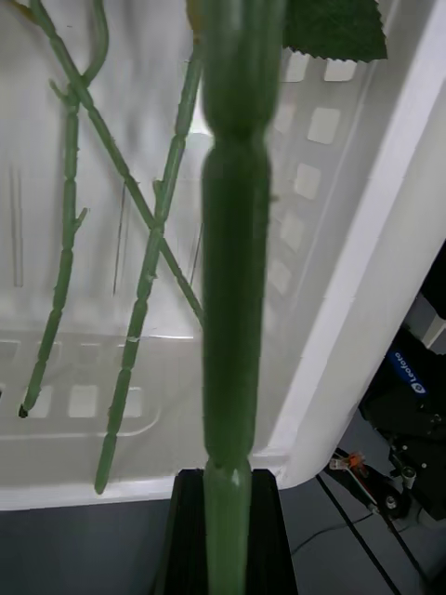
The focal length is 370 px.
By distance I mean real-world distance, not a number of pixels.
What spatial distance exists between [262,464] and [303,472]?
26.2 cm

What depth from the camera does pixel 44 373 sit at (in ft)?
0.717

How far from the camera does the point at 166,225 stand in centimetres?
23.0

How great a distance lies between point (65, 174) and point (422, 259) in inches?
11.34

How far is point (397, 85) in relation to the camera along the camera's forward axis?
125 mm

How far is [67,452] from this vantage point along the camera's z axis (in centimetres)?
18.2

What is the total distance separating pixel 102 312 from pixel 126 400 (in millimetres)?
64

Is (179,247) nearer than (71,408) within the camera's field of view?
No

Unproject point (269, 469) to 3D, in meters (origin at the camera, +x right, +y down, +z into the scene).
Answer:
(0.028, 0.094, 0.200)

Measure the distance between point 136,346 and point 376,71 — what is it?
20.3cm

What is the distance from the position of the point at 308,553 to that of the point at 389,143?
2.518 metres

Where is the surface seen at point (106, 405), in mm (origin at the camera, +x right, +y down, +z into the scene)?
(-65, 62, 210)

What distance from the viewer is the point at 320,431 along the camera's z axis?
0.393m

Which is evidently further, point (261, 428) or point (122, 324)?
point (122, 324)

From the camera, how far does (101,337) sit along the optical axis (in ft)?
0.830

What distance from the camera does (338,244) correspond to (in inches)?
5.96

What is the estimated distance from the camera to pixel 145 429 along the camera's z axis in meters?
0.203

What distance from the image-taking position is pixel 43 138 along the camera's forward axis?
19.1 centimetres

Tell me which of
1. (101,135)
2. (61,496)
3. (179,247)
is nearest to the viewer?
(61,496)

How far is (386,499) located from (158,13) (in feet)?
1.654

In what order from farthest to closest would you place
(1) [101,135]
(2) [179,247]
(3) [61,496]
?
1. (2) [179,247]
2. (1) [101,135]
3. (3) [61,496]

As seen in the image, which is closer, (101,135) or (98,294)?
(101,135)

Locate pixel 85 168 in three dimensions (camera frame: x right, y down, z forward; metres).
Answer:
(-0.074, -0.073, 0.203)
